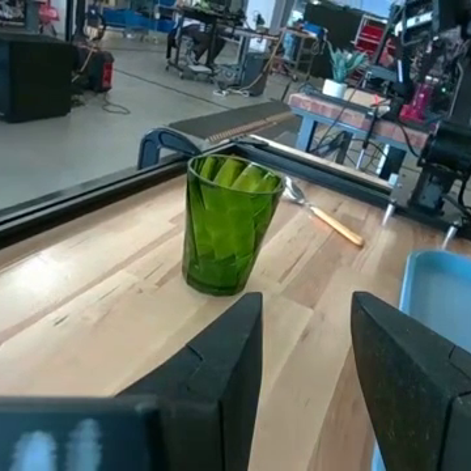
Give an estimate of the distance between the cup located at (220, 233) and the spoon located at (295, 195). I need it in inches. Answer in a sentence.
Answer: The spoon located at (295, 195) lies at a distance from the cup located at (220, 233) of about 12.9 inches.
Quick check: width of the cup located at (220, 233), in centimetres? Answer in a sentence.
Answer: The estimated width of the cup located at (220, 233) is 7.5 centimetres.
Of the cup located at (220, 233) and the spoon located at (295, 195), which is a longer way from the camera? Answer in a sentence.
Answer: Of the cup located at (220, 233) and the spoon located at (295, 195), the more remote from the camera is the spoon.
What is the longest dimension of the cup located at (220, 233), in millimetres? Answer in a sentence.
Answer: The object referred to as the cup located at (220, 233) is roughly 135 millimetres long.
